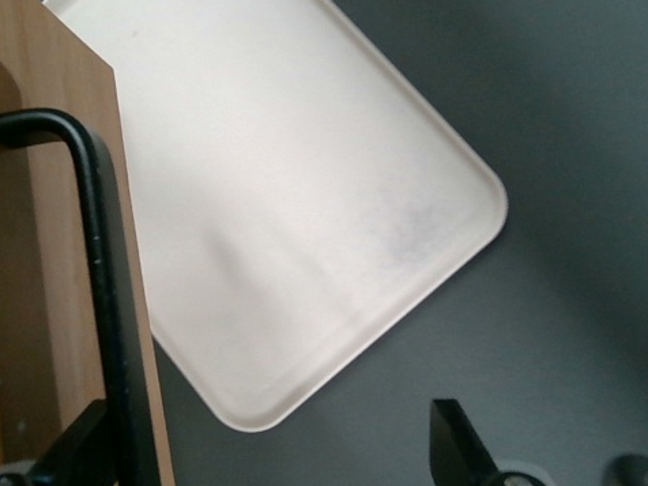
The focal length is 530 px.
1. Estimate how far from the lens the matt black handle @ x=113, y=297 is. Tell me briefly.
The depth is 138 mm.
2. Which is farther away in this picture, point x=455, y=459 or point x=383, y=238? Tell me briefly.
Probably point x=383, y=238.
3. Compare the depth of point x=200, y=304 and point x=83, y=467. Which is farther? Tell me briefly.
The farther one is point x=200, y=304.
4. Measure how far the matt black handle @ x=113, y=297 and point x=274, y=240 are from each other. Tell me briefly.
Roughly 268 mm in a straight line.
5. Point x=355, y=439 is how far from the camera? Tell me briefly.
Somewhere near 394 mm.
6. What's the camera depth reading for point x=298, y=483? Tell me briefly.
Its depth is about 395 mm.
